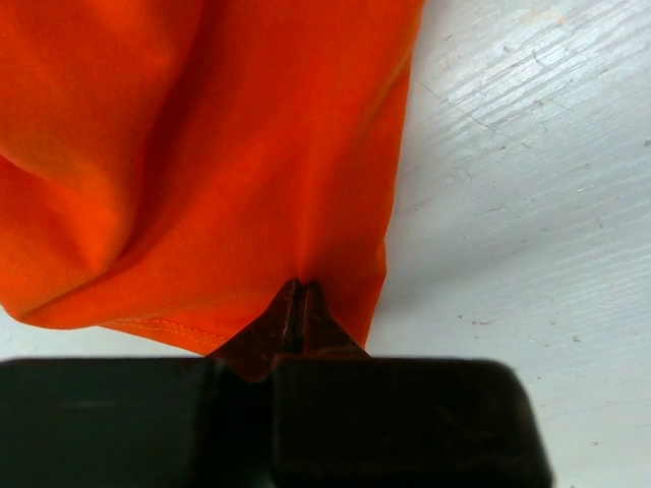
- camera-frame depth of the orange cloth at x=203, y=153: 11.8 cm.
